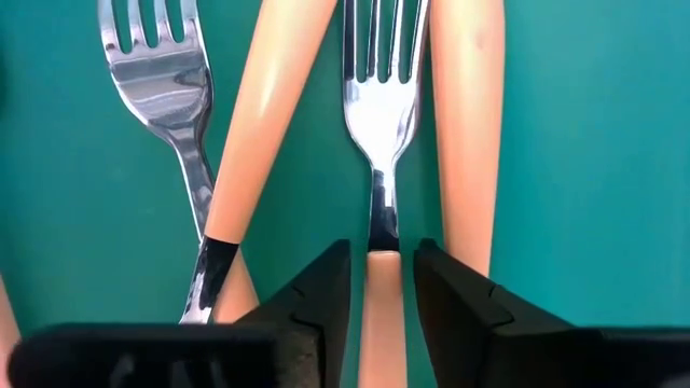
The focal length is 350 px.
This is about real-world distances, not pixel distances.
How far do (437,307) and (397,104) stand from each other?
57 mm

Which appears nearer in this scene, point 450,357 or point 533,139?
point 450,357

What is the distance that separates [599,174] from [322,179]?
0.09 meters

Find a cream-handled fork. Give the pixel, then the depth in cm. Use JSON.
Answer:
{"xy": [378, 128], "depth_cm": 10.1}

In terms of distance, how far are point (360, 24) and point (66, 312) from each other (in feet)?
0.41

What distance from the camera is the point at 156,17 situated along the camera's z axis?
0.324ft

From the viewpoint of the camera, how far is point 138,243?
0.353ft

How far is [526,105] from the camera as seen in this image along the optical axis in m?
0.11

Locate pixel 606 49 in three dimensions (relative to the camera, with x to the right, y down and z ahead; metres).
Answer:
(0.083, -0.047, 0.110)

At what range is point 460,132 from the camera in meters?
0.10

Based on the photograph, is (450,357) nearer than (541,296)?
Yes

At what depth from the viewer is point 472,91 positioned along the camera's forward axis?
0.09 metres

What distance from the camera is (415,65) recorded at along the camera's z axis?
100 mm

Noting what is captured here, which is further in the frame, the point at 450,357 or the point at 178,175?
the point at 178,175

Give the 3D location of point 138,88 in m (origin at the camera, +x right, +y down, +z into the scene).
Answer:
(-0.061, -0.031, 0.100)

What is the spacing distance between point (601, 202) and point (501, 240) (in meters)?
0.04

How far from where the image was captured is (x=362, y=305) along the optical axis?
11.2 cm

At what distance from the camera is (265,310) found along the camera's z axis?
63mm
